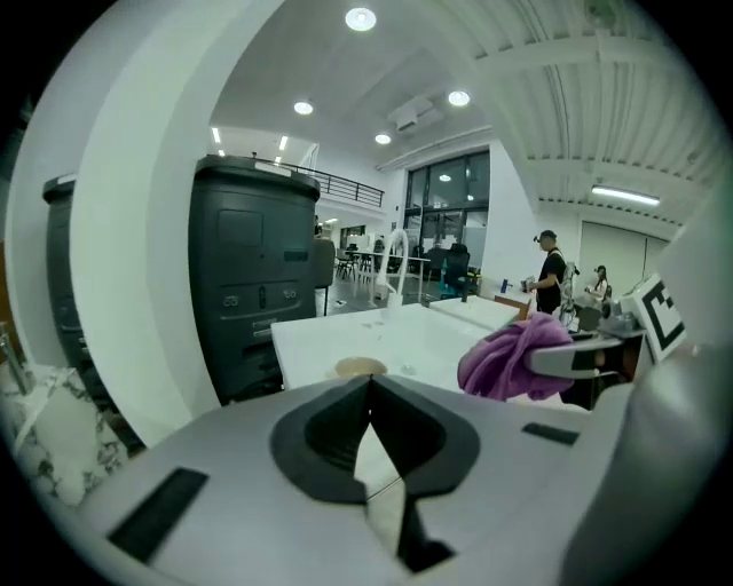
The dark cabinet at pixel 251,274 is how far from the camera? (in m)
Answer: 0.525m, roughly.
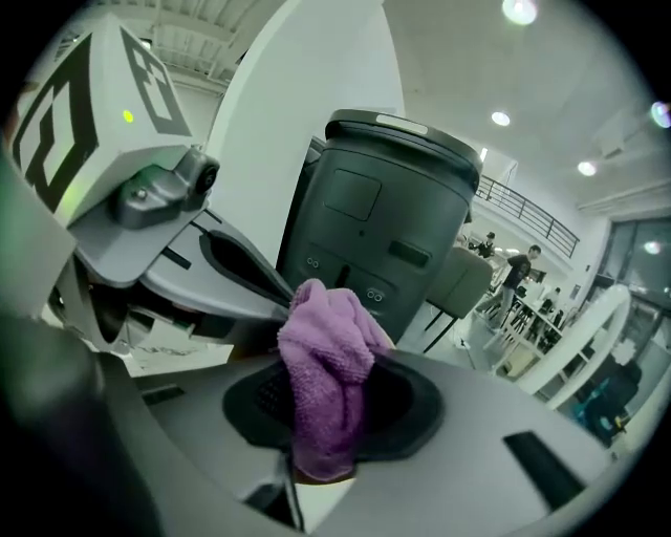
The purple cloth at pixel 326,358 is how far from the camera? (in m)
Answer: 0.074m, roughly.
